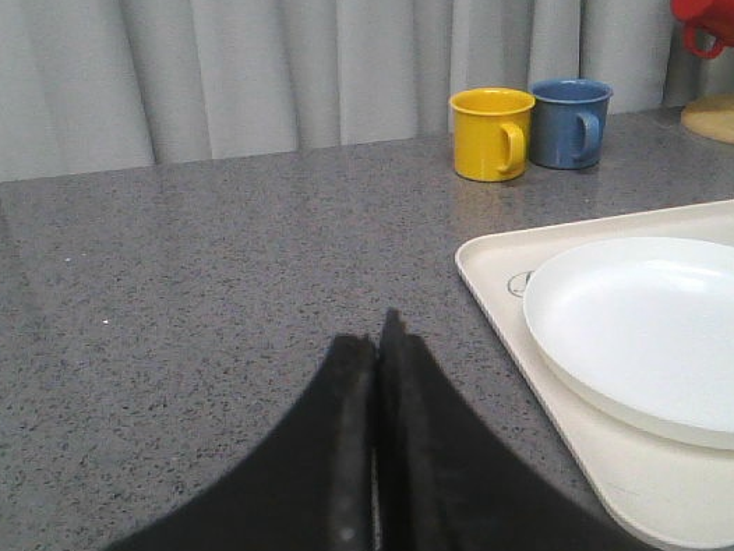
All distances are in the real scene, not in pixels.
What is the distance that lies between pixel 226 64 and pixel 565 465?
504 millimetres

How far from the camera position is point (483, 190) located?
62.0 cm

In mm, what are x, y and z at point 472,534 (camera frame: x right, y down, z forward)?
(10, 24, 66)

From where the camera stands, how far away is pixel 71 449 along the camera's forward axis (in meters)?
0.363

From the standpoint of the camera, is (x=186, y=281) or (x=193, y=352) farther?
(x=186, y=281)

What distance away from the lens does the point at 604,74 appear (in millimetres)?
751

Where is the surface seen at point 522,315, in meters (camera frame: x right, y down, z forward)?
(0.100, 0.026, 0.441)

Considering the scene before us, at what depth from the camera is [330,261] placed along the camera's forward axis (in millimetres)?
520

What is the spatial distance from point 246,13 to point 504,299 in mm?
387

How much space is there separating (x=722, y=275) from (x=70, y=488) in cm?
40.5

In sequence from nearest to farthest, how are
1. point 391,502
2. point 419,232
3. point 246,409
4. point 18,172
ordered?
point 391,502, point 246,409, point 419,232, point 18,172

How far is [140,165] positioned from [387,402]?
0.655 m

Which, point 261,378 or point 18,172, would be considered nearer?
point 261,378

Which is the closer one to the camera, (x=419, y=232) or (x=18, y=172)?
(x=419, y=232)

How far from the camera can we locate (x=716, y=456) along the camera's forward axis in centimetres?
33.1

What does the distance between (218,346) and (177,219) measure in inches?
7.99

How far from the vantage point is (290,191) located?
0.640 meters

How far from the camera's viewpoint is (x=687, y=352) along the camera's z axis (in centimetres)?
39.8

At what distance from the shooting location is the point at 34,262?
54.2cm

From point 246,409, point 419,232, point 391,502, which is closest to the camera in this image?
point 391,502

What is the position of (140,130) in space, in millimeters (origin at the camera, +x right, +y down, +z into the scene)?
(-228, -146, 687)

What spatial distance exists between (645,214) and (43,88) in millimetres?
552

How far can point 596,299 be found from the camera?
451 millimetres
